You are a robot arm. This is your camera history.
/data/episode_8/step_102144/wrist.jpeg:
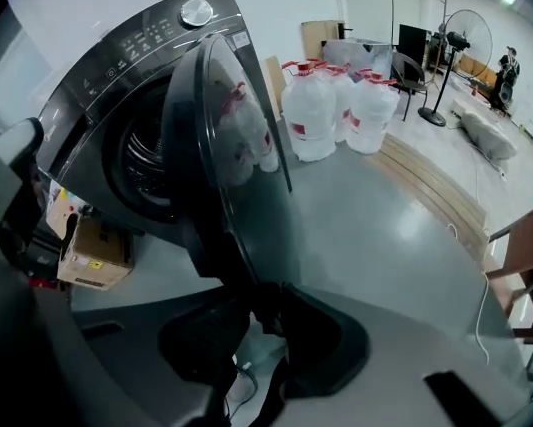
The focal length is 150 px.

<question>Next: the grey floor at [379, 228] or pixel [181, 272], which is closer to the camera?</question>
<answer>the grey floor at [379, 228]</answer>
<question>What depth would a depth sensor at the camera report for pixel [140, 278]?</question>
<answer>about 86.7 cm</answer>
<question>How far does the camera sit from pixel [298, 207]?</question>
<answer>about 79.4 cm</answer>
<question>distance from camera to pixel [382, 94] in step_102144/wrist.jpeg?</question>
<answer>about 57.8 cm</answer>
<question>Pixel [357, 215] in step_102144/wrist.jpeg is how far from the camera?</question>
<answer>about 70.3 cm</answer>
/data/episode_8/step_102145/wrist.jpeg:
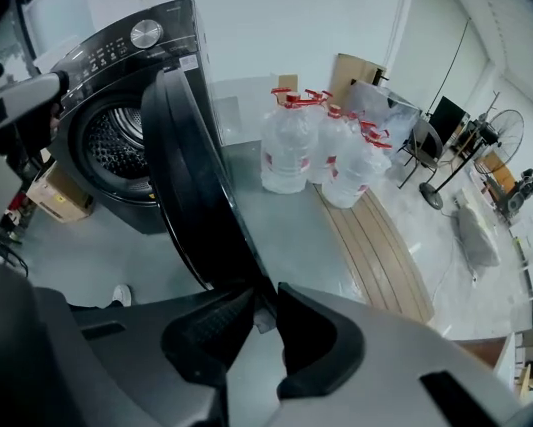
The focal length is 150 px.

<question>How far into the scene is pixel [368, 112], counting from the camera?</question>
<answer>about 98.0 cm</answer>
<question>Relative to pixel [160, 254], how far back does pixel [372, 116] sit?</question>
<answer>about 23.8 cm</answer>
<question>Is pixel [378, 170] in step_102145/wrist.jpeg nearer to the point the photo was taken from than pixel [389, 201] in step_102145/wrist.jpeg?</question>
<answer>yes</answer>
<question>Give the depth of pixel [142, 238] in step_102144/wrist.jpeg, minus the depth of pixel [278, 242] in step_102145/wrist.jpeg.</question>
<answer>23.8 cm</answer>
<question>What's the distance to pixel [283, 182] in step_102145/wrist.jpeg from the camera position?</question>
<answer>about 85.5 cm</answer>
